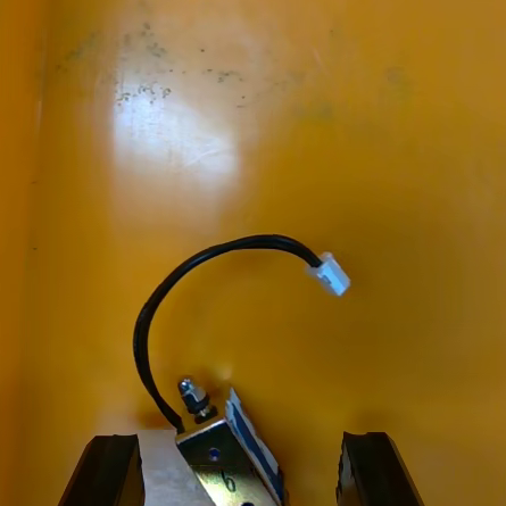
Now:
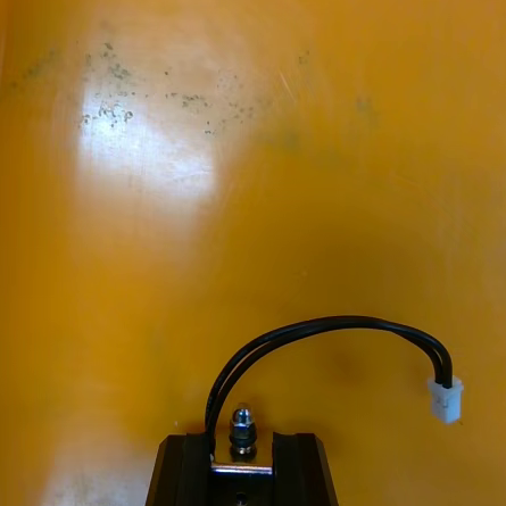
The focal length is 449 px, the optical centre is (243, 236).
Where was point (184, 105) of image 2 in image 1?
[220, 80]
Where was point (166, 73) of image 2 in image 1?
[202, 50]
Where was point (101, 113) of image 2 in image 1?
[141, 90]
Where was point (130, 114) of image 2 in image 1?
[168, 90]
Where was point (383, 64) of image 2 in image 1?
[414, 34]
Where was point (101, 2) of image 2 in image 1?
out of view
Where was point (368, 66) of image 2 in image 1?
[400, 37]
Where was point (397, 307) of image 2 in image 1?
[429, 274]
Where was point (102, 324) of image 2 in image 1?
[145, 293]
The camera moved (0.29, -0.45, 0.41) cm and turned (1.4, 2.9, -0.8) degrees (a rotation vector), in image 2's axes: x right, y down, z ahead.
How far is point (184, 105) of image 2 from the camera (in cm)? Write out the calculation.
Same point in image 1: (220, 80)
Lens distortion: small
Corrected for the turn = (220, 80) rotated by (-1.4, -2.9, 0.8) degrees = (200, 91)
Disparity in x = 200 - 184 = 16 px
Pixels from centre = 200 - 243 = -43 px
Depth = (focal length * move right - pixels from centre * move ahead) / disparity = (449 * 0.29 - (-43) * 0.41) / 16 = (130.21 - (-17.63)) / 16 = 147.84 / 16 = 9.2 cm
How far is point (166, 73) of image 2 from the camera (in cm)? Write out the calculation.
Same point in image 1: (202, 50)
Lens distortion: small
Corrected for the turn = (202, 50) rotated by (-1.4, -2.9, 0.8) degrees = (182, 61)
Disparity in x = 182 - 166 = 16 px
Pixels from centre = 182 - 243 = -61 px
Depth = (focal length * move right - pixels from centre * move ahead) / disparity = (449 * 0.29 - (-61) * 0.41) / 16 = (130.21 - (-25.01)) / 16 = 155.22 / 16 = 9.7 cm
